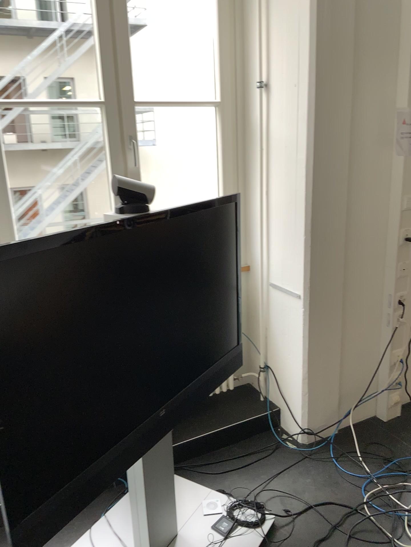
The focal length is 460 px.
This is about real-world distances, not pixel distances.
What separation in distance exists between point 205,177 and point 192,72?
0.65m

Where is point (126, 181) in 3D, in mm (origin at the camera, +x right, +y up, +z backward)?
(-252, 276, -1471)

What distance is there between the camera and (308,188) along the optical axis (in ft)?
7.05

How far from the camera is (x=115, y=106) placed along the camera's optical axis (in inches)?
85.7

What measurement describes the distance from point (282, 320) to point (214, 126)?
130 cm

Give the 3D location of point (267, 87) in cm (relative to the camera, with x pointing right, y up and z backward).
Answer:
(31, 90, -229)

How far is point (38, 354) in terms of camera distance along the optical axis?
3.89 feet

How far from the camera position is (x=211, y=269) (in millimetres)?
1901

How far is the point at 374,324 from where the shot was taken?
2576 mm

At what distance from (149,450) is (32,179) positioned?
1305 mm

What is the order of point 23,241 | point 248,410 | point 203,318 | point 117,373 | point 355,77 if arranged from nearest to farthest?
point 23,241
point 117,373
point 203,318
point 355,77
point 248,410

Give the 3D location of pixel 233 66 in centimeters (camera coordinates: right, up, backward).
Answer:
(15, 108, -245)

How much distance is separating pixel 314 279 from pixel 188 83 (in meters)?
1.49

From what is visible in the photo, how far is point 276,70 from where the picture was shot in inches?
87.3

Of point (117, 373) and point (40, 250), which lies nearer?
point (40, 250)

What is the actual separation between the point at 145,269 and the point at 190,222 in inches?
12.1

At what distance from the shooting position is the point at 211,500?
6.86 feet

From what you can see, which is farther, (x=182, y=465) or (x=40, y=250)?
(x=182, y=465)

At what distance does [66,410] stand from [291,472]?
4.70 ft

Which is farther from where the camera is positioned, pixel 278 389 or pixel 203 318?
pixel 278 389

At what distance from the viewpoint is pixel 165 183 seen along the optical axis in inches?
120

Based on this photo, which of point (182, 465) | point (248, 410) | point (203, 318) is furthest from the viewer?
point (248, 410)

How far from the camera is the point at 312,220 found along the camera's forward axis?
2205mm
